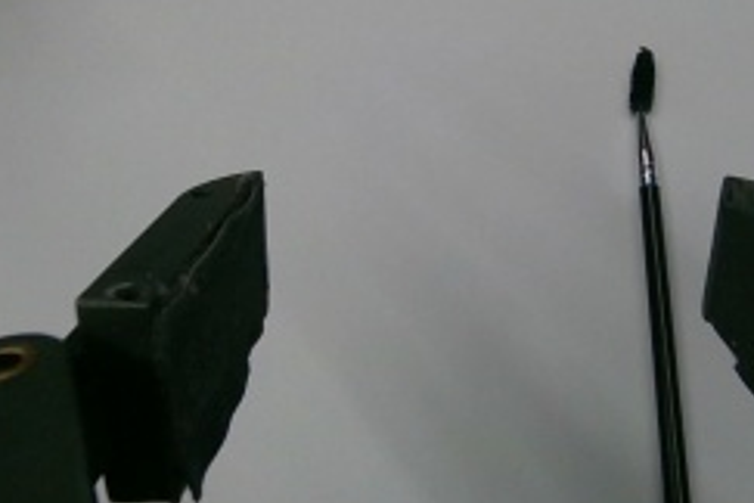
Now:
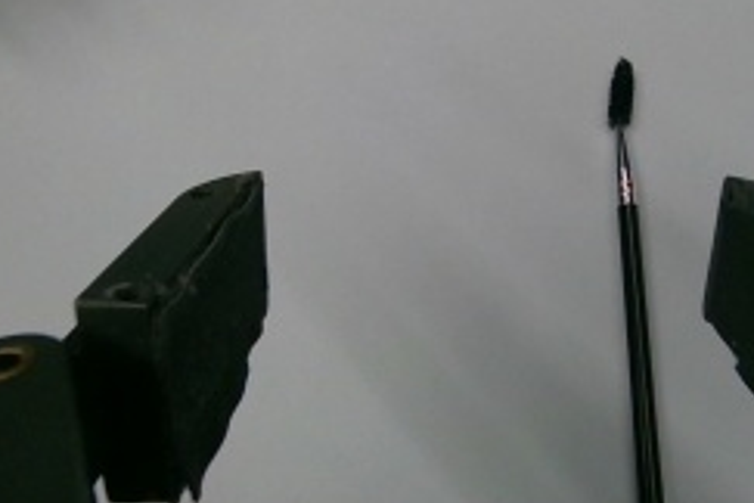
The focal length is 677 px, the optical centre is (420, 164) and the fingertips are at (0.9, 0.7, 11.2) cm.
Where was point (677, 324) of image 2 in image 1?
[693, 316]
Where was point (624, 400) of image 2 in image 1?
[643, 387]
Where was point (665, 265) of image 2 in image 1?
[684, 251]
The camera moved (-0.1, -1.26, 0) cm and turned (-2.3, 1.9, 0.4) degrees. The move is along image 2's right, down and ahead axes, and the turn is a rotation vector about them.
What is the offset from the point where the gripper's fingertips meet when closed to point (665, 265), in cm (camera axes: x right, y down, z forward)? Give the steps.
In image 1: (684, 251)
Lens distortion: small
Corrected for the turn = (684, 251) rotated by (2.3, -1.9, -0.4) degrees = (658, 221)
Shift in y = 221 - 265 = -44 px
Pixels from centre = 221 - 164 = 57 px
Depth = (focal length * move down - pixels from centre * move ahead) / shift = (677 * (-1.26) - 57 * 0) / (-44) = (-853.02 - 0) / (-44) = -853.02 / (-44) = 19.4 cm
Right of the camera = (x - centre x) * depth / focal length = (665 - 420) * 19.4 / 677 = 7.0 cm
Down from the camera = (y - centre y) * depth / focal length = (265 - 164) * 19.4 / 677 = 2.9 cm
From the fingertips = (right, down, depth) - fingertips = (7.0, 2.9, 19.4) - (0.9, 0.7, 11.2) = (6.1, 2.2, 8.2) cm
Is that point where the fingertips would close? no
